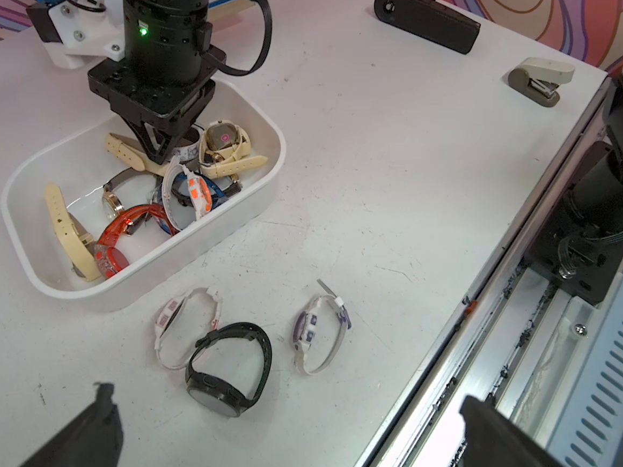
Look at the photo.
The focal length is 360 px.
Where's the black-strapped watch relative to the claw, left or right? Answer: left
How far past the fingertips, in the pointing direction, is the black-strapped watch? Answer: approximately 11.4 cm
